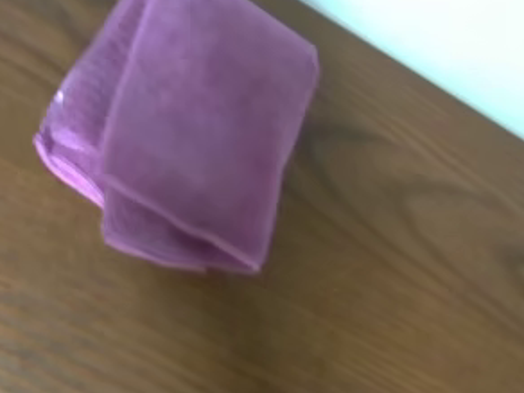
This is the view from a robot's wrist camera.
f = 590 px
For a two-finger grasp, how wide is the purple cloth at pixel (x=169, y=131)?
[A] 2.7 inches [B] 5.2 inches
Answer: B
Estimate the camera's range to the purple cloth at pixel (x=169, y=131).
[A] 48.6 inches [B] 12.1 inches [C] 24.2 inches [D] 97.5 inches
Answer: B
